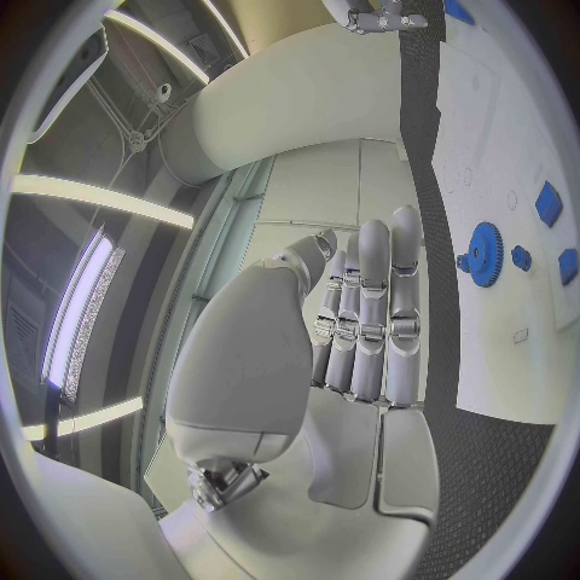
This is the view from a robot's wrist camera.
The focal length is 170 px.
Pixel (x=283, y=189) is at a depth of 1414 mm.
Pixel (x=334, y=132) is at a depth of 884 mm.
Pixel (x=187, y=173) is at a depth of 1403 mm.
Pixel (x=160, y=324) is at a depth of 1470 mm.
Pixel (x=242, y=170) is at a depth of 1850 mm.
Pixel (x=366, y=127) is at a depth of 790 mm.
